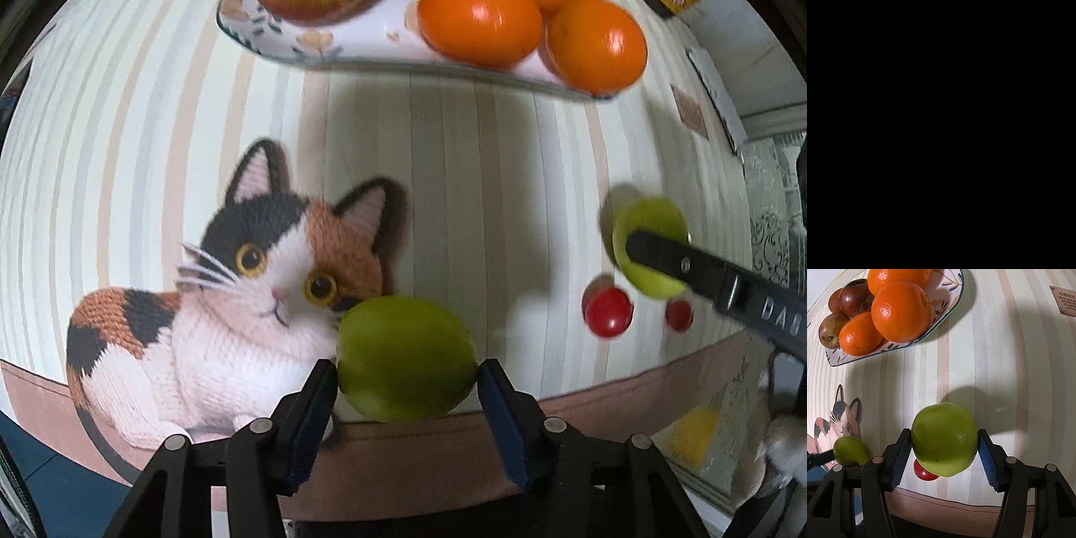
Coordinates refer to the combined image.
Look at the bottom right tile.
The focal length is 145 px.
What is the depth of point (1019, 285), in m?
0.123
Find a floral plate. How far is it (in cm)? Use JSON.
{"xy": [944, 291], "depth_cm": 14.2}
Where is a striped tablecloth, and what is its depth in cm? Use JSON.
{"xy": [1014, 367], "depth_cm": 12.8}
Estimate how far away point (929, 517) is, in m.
0.153
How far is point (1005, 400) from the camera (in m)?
0.131
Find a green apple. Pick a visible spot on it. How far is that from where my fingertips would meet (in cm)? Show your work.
Where the fingertips would meet: pixel (944, 434), depth ≈ 12.9 cm
Green apple: pixel (944, 438), depth ≈ 9.0 cm
Forward = object depth − fingertip depth = 9.0 − 12.9 = -3.9 cm
Right of the fingertips ≈ -0.1 cm
Down from the fingertips ≈ -0.9 cm
Straight-line distance = √(forward² + right² + down²) = √((-3.9)² + (-0.1)² + (-0.9)²) = 4.0 cm
